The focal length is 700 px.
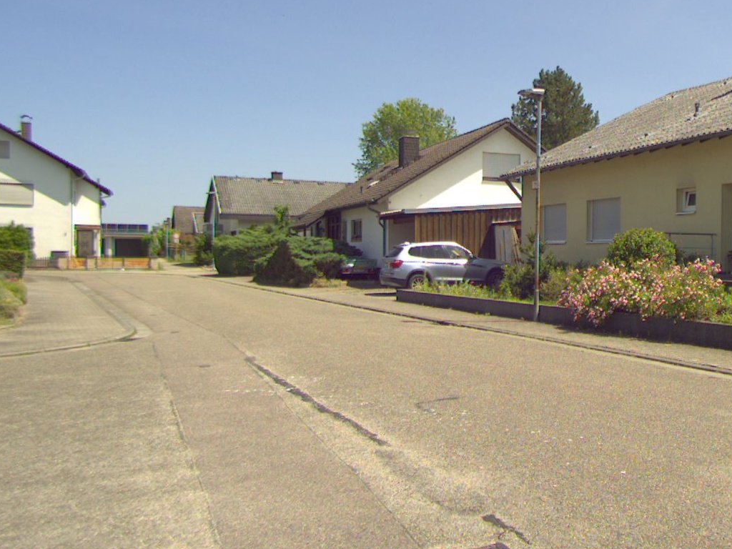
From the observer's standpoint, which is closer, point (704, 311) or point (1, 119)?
point (704, 311)

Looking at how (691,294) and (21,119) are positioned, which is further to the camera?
(21,119)

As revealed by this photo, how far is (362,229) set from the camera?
32.7 metres

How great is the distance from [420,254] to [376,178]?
10.7 metres

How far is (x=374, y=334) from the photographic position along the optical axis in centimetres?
1169

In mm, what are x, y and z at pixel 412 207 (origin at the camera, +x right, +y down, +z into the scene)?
(1764, -2387, 26211)

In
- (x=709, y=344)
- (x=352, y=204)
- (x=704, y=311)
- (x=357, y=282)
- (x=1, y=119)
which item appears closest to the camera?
(x=709, y=344)

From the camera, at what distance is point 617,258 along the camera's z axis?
43.2 ft

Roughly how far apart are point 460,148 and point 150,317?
17964mm

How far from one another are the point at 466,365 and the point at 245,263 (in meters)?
31.3

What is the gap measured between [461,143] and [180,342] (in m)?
20.4

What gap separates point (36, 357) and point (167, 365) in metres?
2.06

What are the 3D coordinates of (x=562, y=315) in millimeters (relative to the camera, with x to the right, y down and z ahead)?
(4031, 819, 14075)

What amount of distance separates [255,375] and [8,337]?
553 cm

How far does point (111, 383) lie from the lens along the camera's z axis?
8.25 metres

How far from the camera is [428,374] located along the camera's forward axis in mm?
8300

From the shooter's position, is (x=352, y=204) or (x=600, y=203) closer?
(x=600, y=203)

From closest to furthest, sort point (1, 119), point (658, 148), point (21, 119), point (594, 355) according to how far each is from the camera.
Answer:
point (594, 355), point (658, 148), point (1, 119), point (21, 119)

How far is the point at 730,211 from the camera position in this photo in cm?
1522

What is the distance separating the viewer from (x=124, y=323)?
14.1 m

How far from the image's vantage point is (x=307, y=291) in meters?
23.2

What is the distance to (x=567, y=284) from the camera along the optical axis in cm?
1444

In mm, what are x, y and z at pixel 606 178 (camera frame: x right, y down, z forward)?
(6783, -2612, 19074)
